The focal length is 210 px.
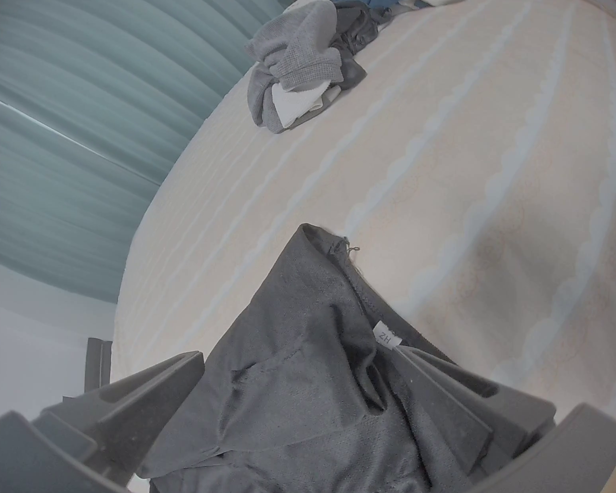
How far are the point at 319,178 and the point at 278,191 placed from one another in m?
0.061

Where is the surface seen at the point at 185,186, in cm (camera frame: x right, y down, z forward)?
(-39.3, -19.6, 58.5)

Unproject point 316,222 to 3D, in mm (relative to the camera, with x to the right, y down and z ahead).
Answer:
(8, -23, 197)

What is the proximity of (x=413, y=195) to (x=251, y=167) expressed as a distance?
0.263 metres

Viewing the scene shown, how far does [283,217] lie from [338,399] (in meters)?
0.179

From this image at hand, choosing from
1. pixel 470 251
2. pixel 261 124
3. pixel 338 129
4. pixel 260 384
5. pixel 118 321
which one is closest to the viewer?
pixel 470 251

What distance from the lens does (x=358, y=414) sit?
3.92 inches

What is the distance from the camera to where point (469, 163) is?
12.8cm

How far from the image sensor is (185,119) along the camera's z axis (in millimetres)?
1128

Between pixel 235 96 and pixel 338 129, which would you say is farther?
pixel 235 96

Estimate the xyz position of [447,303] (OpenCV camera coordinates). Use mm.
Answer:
(87, 35, 113)

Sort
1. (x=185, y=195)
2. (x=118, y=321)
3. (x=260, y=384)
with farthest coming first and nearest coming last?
(x=118, y=321) → (x=185, y=195) → (x=260, y=384)

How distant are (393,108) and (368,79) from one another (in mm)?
91

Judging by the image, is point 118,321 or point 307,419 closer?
point 307,419

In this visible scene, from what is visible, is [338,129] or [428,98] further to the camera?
[338,129]

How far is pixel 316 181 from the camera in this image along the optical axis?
0.707ft

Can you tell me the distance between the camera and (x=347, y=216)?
0.586 ft

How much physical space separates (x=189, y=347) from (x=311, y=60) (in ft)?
1.391

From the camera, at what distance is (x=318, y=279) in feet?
0.513

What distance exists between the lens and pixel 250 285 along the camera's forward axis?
221 millimetres

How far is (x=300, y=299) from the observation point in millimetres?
166

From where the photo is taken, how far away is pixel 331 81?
224 mm

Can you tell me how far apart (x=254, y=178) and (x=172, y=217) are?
1.334 feet
